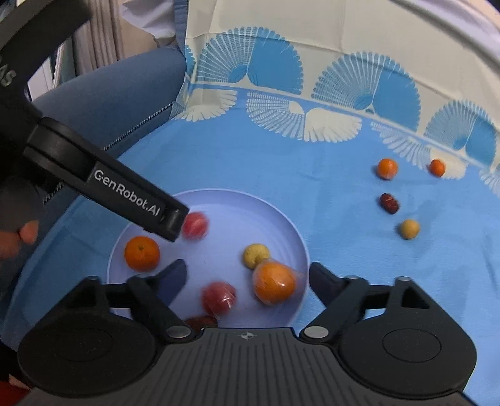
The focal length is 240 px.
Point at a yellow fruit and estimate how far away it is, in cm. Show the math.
Location: (256, 253)
Edge pixels: (243, 262), (266, 246)
Apparent span = sqrt((266 - 243)**2 + (262 - 246)**2) = 28 px
Actual span ~ 2.7 cm
Depth = focal length * actual span / apparent span = 240 * 2.7 / 28 = 23.1 cm
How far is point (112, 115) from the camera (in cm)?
33.4
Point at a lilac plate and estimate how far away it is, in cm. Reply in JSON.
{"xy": [242, 220], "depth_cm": 26.8}
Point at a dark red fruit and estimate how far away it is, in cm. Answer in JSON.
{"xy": [389, 203], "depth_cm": 28.4}
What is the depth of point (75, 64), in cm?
53.0
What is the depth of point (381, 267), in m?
0.228
